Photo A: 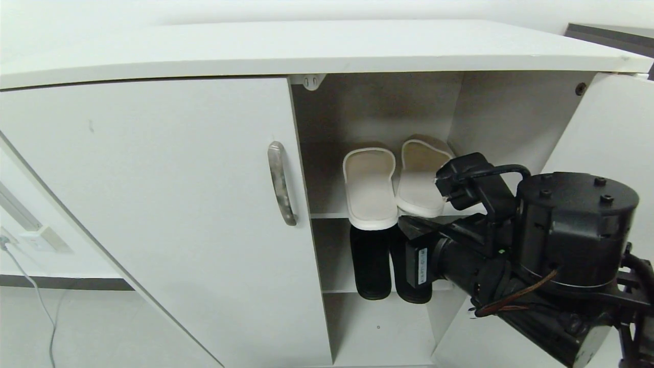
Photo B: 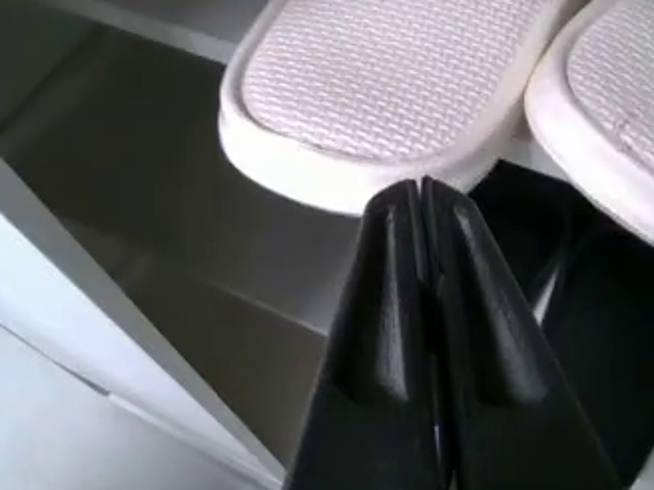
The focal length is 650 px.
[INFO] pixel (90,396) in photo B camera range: 83.3 cm
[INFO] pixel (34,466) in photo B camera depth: 80.7 cm
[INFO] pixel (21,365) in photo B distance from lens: 88.0 cm
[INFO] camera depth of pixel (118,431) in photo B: 79.5 cm
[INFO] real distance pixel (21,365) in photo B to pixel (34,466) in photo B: 14.0 cm
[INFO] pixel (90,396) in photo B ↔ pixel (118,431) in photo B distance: 6.7 cm
